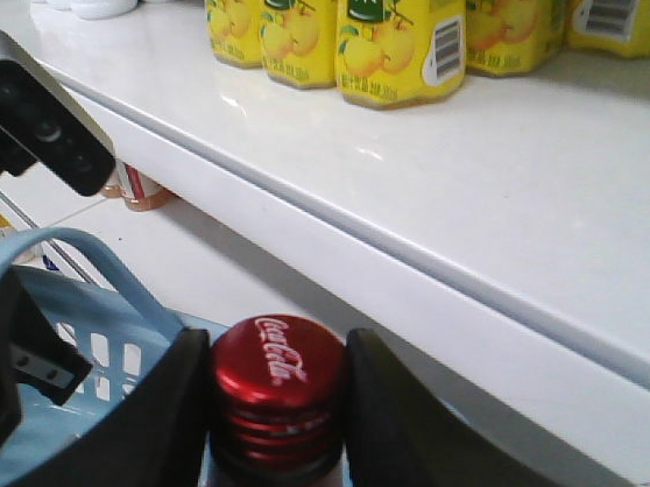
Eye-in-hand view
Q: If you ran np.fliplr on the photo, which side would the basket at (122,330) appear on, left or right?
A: Right.
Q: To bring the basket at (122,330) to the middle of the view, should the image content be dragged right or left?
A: Right.
